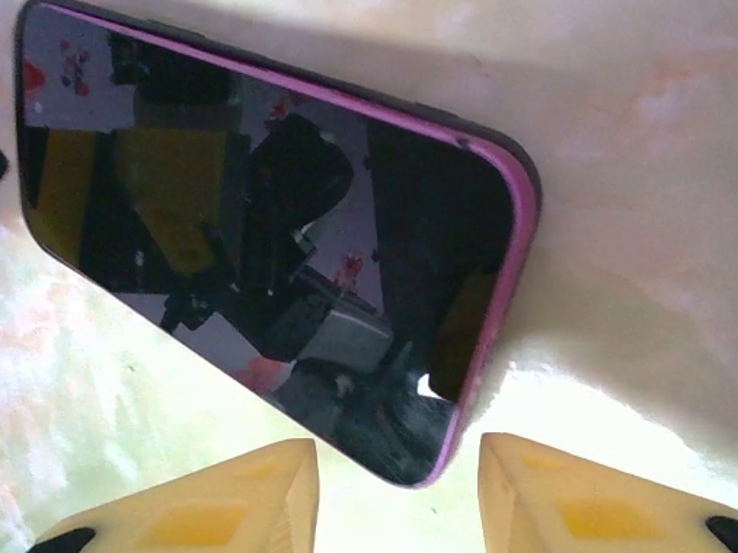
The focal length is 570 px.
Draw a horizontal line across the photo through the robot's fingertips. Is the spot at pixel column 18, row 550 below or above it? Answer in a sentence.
The spot at pixel column 18, row 550 appears below the robot's fingertips in the photo.
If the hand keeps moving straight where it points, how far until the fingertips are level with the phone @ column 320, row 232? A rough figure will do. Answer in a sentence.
Ignoring sideways offset, the phone @ column 320, row 232 is ahead of the fingertips along the approach axis by 3 centimetres.
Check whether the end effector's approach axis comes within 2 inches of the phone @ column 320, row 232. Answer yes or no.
yes
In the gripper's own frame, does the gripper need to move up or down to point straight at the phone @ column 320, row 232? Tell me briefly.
It's up in the gripper's frame.
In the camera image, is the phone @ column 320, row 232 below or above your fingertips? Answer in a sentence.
The phone @ column 320, row 232 appears above the fingertips in the camera image.
